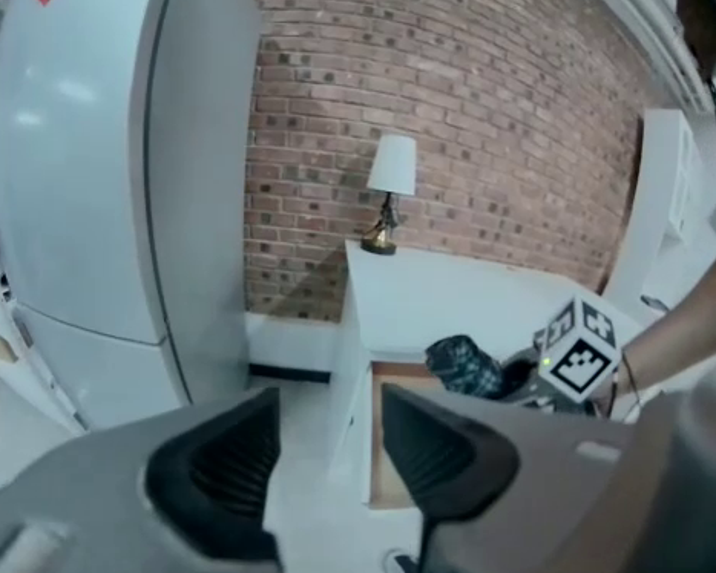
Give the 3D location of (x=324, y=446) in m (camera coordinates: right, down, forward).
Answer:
(-0.117, 0.649, 0.833)

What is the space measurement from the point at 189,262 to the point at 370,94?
77.2 centimetres

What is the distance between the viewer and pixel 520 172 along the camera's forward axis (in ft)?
2.760

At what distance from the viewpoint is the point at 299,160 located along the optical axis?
718mm

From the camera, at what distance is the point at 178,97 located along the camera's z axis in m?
0.236

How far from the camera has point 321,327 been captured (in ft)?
3.322

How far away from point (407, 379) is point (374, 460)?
211 mm

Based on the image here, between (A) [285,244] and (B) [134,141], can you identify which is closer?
(B) [134,141]

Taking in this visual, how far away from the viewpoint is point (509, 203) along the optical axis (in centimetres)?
89.6

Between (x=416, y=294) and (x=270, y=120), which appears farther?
(x=270, y=120)

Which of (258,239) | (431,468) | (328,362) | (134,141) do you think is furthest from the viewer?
(328,362)

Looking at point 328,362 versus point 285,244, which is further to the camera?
point 328,362

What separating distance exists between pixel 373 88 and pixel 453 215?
1.833ft

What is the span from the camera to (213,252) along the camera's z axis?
51.2 cm

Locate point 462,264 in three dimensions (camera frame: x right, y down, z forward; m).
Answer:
(0.398, -0.081, 0.863)

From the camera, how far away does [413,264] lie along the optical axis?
2.465ft

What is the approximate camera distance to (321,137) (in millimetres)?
694

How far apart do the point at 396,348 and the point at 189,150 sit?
50.7 cm

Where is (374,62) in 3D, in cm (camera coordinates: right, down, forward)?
(8.7, -76.0, 59.7)

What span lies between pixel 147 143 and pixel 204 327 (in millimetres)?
437

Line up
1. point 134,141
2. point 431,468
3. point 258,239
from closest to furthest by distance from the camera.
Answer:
1. point 431,468
2. point 134,141
3. point 258,239

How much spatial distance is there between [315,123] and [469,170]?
1.991ft

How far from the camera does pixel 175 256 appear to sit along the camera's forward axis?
13.40 inches
